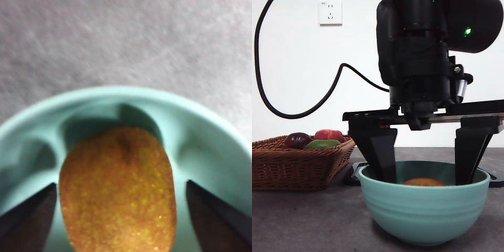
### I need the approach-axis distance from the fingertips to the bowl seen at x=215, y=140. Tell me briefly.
Roughly 0.01 m.

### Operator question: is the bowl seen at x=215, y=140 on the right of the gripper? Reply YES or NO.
YES.

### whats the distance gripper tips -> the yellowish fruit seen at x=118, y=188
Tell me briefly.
0.03 m away.

